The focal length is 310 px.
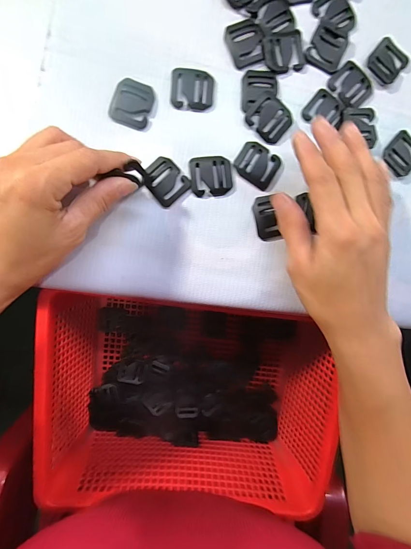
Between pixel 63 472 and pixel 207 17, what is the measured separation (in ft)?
1.51

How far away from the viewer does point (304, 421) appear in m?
0.36

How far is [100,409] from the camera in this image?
378 mm

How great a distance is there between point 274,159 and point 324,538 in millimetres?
468

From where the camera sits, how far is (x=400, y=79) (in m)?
0.27

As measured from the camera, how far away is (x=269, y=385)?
412mm

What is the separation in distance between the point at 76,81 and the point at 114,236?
0.421ft

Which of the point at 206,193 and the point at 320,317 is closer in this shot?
the point at 320,317

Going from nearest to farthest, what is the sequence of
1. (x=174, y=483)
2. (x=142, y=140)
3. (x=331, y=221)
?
(x=331, y=221), (x=142, y=140), (x=174, y=483)

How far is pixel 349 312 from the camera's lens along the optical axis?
0.20 meters

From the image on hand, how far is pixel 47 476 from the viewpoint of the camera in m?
0.31

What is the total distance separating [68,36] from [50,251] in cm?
18.2

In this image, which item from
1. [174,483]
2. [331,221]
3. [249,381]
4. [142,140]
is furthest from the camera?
[249,381]

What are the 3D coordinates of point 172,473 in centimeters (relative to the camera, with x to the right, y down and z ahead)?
(-3.7, 22.5, 34.6)

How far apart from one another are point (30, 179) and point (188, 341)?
0.27 m

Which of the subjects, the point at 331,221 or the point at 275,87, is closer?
the point at 331,221

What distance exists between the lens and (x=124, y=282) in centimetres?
25.0

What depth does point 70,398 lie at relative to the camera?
13.43 inches

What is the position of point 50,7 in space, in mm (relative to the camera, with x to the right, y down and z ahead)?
(-122, -211, 242)

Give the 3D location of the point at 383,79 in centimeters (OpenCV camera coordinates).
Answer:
(15.2, -16.7, 26.3)

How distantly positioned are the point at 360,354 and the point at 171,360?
0.24 meters

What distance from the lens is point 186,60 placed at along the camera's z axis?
0.824 ft

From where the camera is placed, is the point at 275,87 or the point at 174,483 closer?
the point at 275,87
